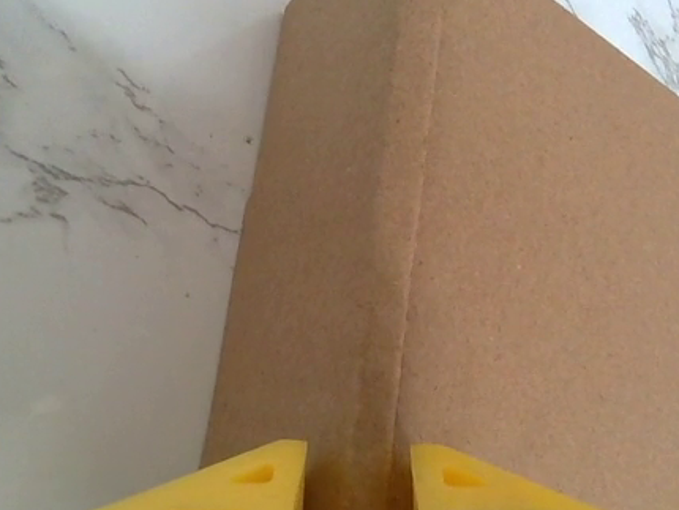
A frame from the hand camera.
Q1. Tell me how far into the scene pixel (100,40) sits, measured from the camera.
A1. 0.122 metres.

Q2. How far back is the paper box @ (610,272) relative to the marble table @ (40,144), as seen by the camera?
A2. 0.041 metres.

Q3. Where along the depth axis is pixel (206,356), counting from the camera?
A3. 0.127 metres.

Q4. Tell me the distance from the camera to pixel (136,343).
A4. 0.118 metres.

Q5. depth from camera for pixel (149,502)
A5. 0.071 metres.

